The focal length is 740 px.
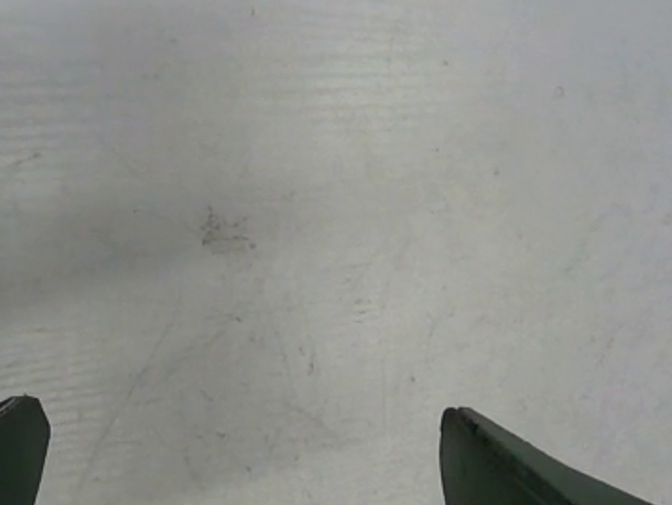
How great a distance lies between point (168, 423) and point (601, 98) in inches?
8.02

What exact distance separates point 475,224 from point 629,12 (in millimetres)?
102

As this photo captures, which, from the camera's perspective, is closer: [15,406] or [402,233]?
[15,406]

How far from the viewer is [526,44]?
0.907ft

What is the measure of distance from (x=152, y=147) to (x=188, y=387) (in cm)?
7.5

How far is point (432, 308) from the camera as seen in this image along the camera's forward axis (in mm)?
274

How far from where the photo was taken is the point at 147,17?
207mm

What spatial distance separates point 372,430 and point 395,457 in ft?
0.054

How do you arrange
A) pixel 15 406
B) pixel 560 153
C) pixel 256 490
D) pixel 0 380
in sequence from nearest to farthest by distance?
pixel 15 406
pixel 0 380
pixel 256 490
pixel 560 153

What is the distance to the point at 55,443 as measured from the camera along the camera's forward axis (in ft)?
0.689

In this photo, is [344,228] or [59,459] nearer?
[59,459]

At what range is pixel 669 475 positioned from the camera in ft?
1.204

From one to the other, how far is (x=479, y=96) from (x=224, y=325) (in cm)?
12.0

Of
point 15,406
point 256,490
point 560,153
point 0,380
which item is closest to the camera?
point 15,406

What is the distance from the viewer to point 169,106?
21.4cm

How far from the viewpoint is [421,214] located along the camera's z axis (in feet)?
0.870

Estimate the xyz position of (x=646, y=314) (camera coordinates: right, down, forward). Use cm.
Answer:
(13.6, 2.8, 33.6)

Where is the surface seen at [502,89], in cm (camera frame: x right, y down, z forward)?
(5.8, -5.7, 27.4)

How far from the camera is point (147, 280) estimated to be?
0.218 metres

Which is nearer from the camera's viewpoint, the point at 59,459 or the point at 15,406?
the point at 15,406

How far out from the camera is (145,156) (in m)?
0.212

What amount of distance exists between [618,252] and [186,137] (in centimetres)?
19.4

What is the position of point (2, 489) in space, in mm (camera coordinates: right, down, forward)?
(-58, 41, 119)
